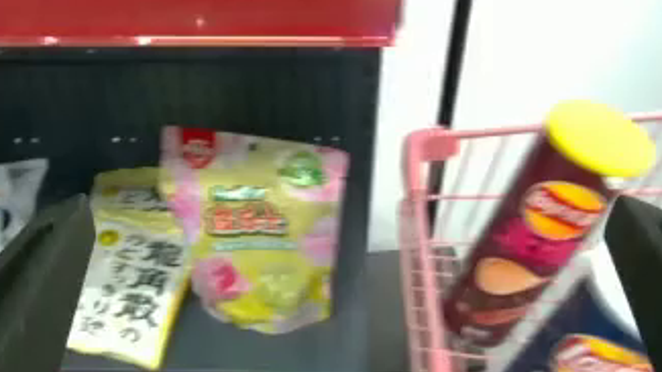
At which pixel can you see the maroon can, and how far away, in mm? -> (542,222), 460mm
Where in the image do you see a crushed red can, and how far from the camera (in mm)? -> I don't see a crushed red can.
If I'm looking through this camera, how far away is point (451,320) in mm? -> about 547mm
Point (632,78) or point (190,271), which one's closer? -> point (190,271)
